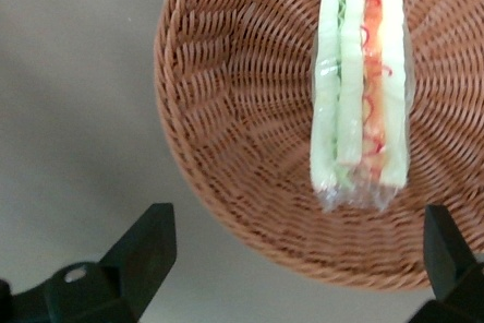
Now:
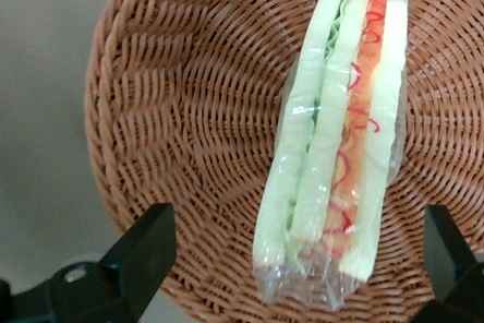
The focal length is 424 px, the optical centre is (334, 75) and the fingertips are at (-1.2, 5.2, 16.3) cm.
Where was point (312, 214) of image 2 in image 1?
[350, 142]
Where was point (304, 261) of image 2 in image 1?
[352, 180]
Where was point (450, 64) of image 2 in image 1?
[447, 12]
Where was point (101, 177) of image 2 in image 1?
[182, 162]
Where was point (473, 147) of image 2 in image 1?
[483, 80]
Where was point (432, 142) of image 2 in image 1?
[446, 82]
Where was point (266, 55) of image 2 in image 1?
[292, 38]
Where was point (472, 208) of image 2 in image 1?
out of view
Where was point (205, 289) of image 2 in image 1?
[284, 240]
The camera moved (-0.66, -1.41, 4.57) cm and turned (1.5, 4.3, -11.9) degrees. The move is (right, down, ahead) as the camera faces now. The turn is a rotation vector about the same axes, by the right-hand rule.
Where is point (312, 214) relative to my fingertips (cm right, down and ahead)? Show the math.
In image 1: (350, 142)
Lens distortion: small
With the camera's turn undone = (350, 142) rotated by (-1.5, -4.3, 11.9) degrees = (303, 152)
Disparity in y = 152 - 214 = -62 px
Pixels from centre = 152 - 75 = 77 px
Depth = (focal length * move down - pixels from centre * move ahead) / disparity = (424 * (-1.41) - 77 * 4.57) / (-62) = (-597.84 - 351.89) / (-62) = -949.73 / (-62) = 15.3 cm
Right of the camera = (x - centre x) * depth / focal length = (312 - 334) * 15.3 / 424 = -0.8 cm
Down from the camera = (y - centre y) * depth / focal length = (214 - 75) * 15.3 / 424 = 5.0 cm
Offset = (right, down, depth) - fingertips = (-0.8, 5.0, 15.3) - (-1.2, 5.2, 16.3) = (0.4, -0.2, -1.0) cm
Is that point where the fingertips would close? yes
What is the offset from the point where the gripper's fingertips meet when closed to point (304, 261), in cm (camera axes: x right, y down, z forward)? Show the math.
In image 1: (352, 180)
Lens distortion: small
With the camera's turn undone = (352, 180) rotated by (-1.5, -4.3, 11.9) degrees = (297, 190)
Disparity in y = 190 - 261 = -71 px
Pixels from centre = 190 - 75 = 115 px
Depth = (focal length * move down - pixels from centre * move ahead) / disparity = (424 * (-1.41) - 115 * 4.57) / (-71) = (-597.84 - 525.55) / (-71) = -1123.39 / (-71) = 15.8 cm
Right of the camera = (x - centre x) * depth / focal length = (304 - 334) * 15.8 / 424 = -1.1 cm
Down from the camera = (y - centre y) * depth / focal length = (261 - 75) * 15.8 / 424 = 6.9 cm
Offset = (right, down, depth) - fingertips = (-1.1, 6.9, 15.8) - (-1.2, 5.2, 16.3) = (0.1, 1.7, -0.5) cm
Is that point where the fingertips would close? maybe
